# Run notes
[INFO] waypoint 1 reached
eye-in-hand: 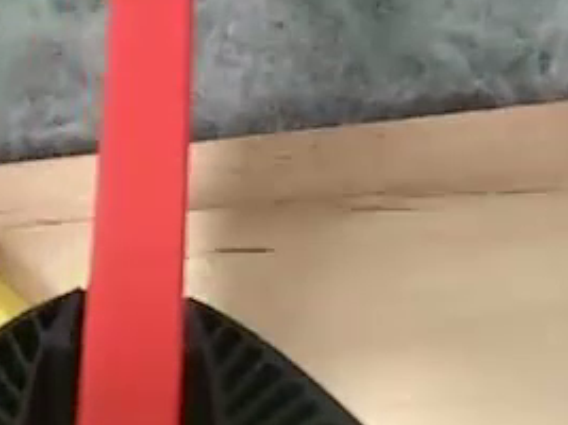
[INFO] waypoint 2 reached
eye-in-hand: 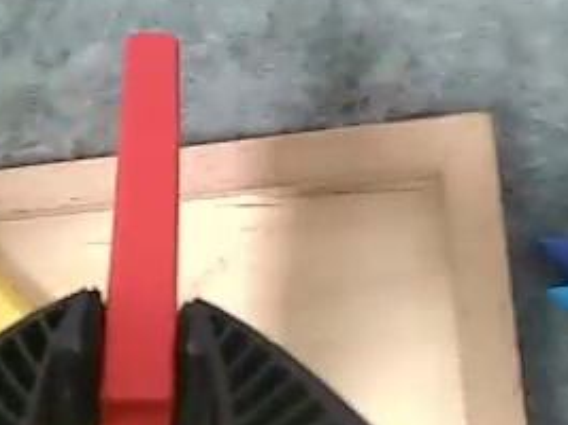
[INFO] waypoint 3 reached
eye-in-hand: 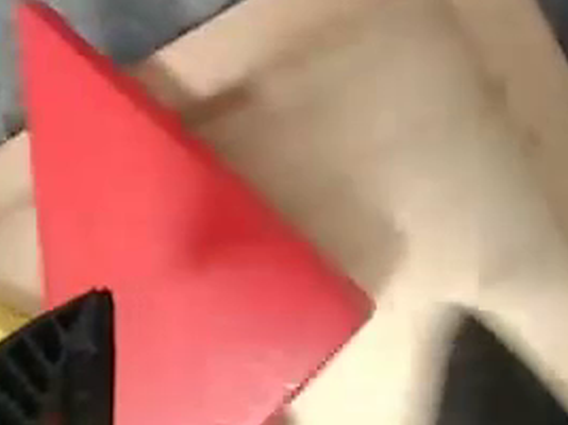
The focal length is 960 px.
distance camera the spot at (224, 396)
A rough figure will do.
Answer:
13 cm
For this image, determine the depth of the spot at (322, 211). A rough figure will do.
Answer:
15 cm
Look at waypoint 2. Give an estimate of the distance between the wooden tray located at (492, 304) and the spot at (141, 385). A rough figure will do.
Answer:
8 cm
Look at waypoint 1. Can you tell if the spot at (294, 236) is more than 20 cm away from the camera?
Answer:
no
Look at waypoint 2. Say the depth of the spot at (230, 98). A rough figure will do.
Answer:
20 cm
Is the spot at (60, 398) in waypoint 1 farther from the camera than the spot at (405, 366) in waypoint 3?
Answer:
no
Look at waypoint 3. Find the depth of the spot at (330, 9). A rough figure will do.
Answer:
13 cm
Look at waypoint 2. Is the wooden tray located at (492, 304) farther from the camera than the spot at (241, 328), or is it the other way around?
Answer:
the wooden tray located at (492, 304)
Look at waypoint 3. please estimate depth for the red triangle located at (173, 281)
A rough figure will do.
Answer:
14 cm
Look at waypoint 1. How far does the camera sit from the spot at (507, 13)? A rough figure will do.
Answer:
14 cm
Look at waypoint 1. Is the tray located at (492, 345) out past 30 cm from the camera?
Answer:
no
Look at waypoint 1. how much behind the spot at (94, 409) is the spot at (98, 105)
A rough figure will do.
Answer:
4 cm
